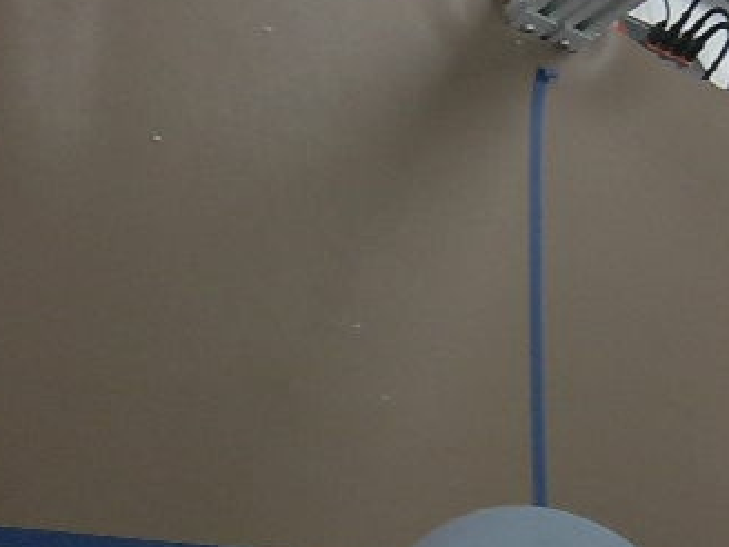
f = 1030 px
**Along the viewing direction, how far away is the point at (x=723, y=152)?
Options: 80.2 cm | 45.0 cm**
80.2 cm

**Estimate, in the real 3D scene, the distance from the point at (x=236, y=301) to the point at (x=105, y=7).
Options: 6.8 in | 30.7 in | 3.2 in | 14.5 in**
6.8 in

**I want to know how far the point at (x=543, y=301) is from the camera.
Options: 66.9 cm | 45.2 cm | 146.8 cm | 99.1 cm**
66.9 cm

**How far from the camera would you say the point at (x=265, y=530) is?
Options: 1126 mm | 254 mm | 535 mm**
535 mm

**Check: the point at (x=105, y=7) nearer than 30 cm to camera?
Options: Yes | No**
No

